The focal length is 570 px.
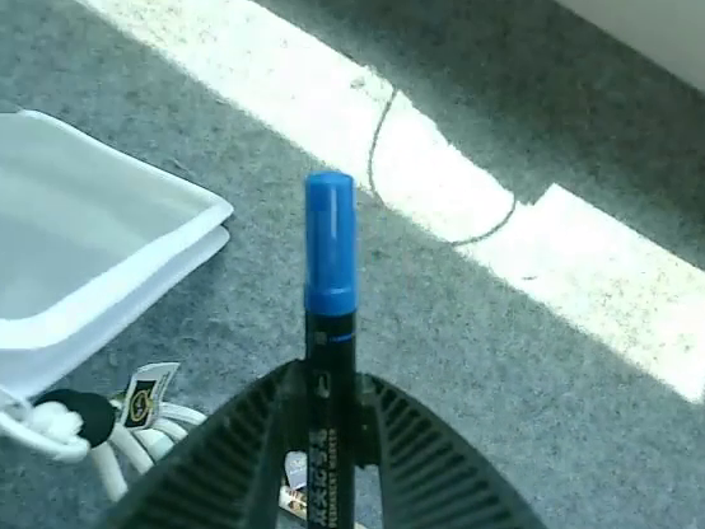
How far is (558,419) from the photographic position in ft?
1.078

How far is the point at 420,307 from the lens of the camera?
0.332 metres

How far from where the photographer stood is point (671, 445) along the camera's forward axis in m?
0.335

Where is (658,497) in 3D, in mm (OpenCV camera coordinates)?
(177, 135, 327)

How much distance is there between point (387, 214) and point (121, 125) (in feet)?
0.523

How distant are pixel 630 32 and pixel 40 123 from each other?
36.9cm

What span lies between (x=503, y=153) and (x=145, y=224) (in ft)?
0.708

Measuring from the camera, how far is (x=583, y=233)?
35.5 cm

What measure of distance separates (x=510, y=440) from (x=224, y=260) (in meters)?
0.191

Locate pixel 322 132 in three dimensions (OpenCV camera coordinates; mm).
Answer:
(-18, -79, 346)

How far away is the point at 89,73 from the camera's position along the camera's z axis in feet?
1.094

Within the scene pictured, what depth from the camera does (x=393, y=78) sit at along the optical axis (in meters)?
0.359

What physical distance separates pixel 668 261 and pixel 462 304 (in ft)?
0.458

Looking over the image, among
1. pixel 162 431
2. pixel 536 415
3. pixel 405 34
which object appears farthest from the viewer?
pixel 405 34

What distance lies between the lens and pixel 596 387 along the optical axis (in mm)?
336

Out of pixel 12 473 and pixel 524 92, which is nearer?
pixel 12 473

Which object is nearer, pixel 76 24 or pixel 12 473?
pixel 12 473

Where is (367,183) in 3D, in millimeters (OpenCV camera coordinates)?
(9, -48, 343)

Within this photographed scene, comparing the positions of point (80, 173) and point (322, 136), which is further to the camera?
point (322, 136)

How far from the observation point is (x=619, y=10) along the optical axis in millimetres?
371

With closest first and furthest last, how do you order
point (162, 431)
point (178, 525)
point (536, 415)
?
1. point (178, 525)
2. point (162, 431)
3. point (536, 415)

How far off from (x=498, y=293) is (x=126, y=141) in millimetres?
231

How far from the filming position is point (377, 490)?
30.4 centimetres
